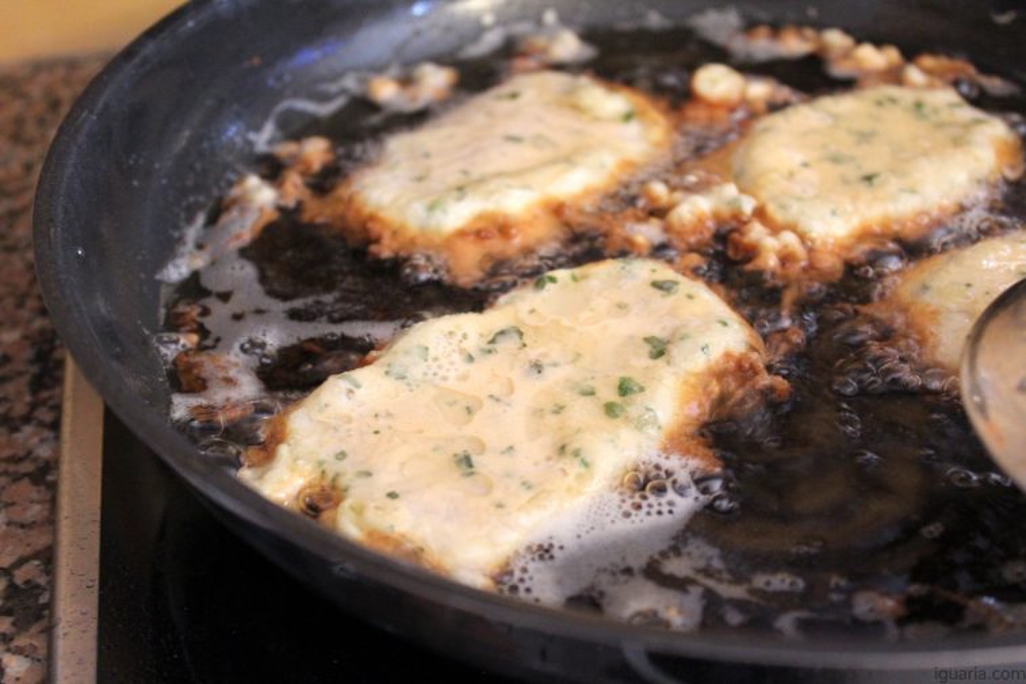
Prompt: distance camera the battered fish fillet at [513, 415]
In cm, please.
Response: 36.0cm

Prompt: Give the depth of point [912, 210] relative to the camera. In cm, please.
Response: 41.5cm

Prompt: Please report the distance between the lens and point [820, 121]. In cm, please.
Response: 44.2cm

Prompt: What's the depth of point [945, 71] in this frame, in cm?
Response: 47.1cm

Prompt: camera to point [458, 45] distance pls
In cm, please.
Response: 48.8cm

